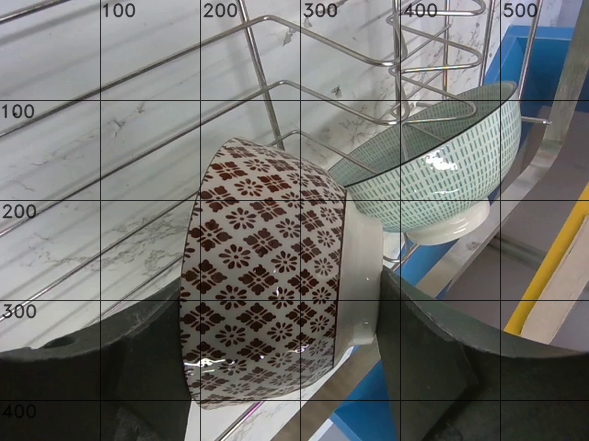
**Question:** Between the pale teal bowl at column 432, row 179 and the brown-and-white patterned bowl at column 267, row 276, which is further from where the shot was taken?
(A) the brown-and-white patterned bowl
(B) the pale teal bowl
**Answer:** (B) the pale teal bowl

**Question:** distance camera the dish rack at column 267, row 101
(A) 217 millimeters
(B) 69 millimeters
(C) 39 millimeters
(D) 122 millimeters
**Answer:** (A) 217 millimeters

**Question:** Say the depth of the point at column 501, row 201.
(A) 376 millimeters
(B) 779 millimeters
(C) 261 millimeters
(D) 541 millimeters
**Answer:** (C) 261 millimeters

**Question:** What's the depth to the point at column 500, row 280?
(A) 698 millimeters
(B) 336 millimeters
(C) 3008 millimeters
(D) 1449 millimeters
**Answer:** (A) 698 millimeters

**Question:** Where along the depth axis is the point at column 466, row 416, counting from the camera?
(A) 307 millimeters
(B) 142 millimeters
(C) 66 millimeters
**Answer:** (C) 66 millimeters

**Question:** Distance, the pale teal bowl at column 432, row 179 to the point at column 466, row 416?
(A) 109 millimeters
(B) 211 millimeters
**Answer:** (A) 109 millimeters

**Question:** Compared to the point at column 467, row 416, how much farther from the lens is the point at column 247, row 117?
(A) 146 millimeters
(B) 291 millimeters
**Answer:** (A) 146 millimeters

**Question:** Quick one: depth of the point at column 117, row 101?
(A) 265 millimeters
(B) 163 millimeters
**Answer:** (B) 163 millimeters

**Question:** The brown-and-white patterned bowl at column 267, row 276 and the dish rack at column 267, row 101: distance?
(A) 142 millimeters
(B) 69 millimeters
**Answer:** (A) 142 millimeters

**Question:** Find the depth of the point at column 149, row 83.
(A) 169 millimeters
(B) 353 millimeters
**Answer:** (A) 169 millimeters

